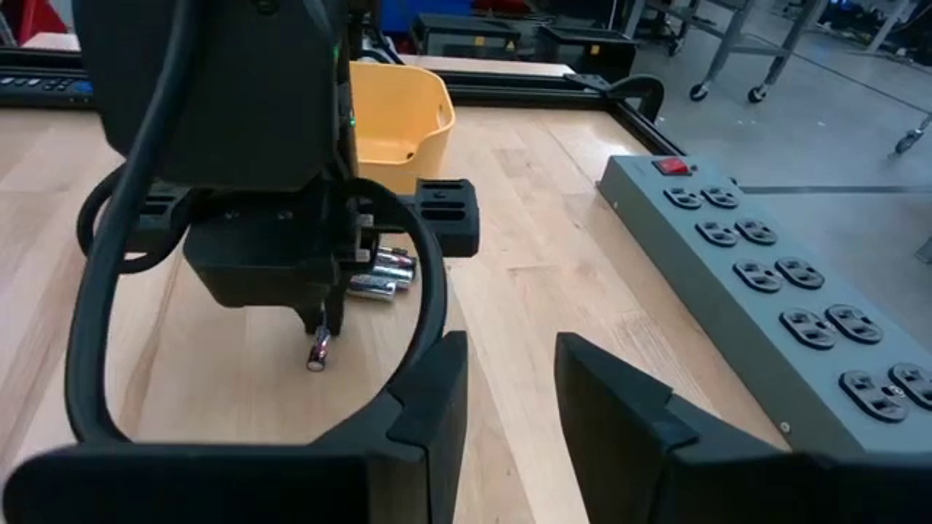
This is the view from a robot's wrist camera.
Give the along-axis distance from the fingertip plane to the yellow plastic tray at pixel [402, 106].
39.9 centimeters.
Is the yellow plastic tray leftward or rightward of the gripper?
Left.
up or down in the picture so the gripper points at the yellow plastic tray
Up.
